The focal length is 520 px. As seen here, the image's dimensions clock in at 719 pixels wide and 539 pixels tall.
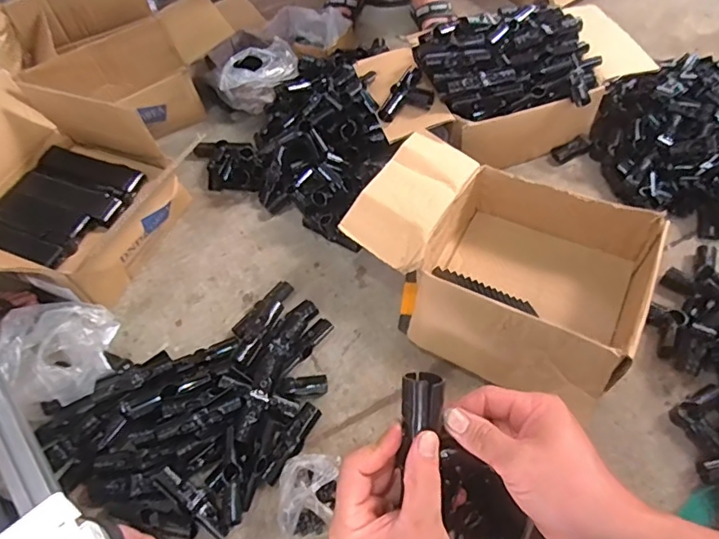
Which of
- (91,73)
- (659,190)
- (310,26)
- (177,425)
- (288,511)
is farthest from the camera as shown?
(310,26)

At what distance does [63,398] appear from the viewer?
798 millimetres

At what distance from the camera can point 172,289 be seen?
99.6 centimetres

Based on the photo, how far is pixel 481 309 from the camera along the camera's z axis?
2.578 ft

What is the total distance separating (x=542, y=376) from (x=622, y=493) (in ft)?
1.50

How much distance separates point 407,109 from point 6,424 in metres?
0.85

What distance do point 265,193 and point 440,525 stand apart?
849mm

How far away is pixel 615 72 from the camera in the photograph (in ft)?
3.54

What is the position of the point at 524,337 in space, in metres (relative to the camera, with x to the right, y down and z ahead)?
(0.243, 0.100, 0.763)

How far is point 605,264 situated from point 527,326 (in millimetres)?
279

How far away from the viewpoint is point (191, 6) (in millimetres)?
1324

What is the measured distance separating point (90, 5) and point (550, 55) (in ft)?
3.62

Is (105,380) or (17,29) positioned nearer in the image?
(105,380)

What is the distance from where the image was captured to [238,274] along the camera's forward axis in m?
1.01

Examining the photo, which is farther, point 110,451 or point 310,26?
point 310,26

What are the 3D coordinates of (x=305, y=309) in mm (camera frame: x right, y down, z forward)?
(-95, 72, 919)

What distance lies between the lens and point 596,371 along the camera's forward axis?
2.415 feet

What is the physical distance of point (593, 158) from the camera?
1.09m

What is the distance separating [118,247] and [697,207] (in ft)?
3.52

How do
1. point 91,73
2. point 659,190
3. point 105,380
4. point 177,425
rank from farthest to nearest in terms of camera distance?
point 91,73 → point 659,190 → point 105,380 → point 177,425

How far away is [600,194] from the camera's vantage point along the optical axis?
1.03 m

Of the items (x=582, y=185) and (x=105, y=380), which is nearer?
(x=105, y=380)

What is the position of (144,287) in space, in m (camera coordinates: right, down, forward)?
(-0.419, 0.034, 1.007)
